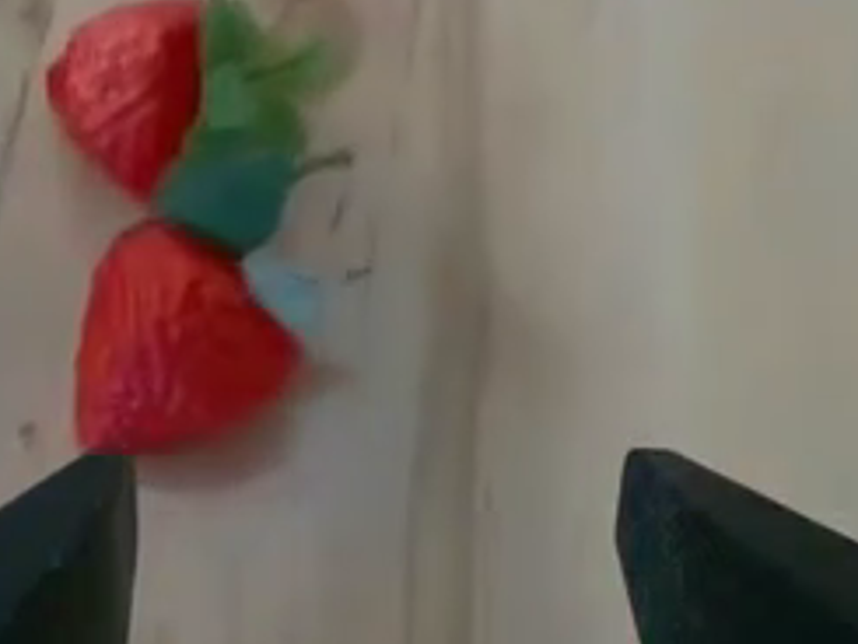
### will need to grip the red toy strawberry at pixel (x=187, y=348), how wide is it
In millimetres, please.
30 mm.

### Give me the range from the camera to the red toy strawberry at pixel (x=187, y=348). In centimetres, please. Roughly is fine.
15 cm.

